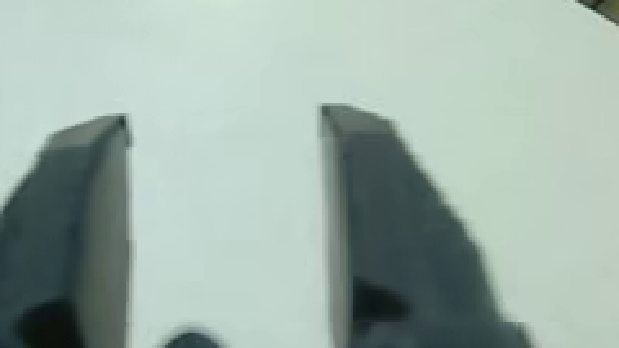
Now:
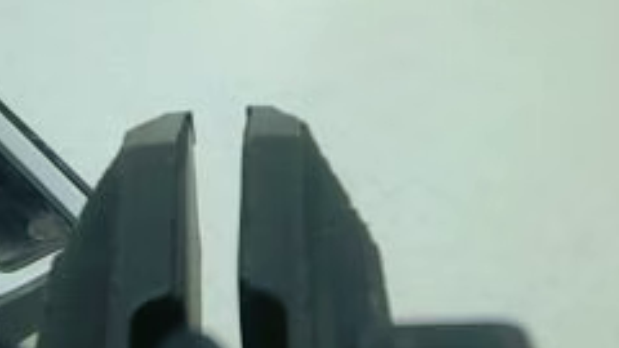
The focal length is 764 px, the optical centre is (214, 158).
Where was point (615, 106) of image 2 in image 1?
[541, 138]
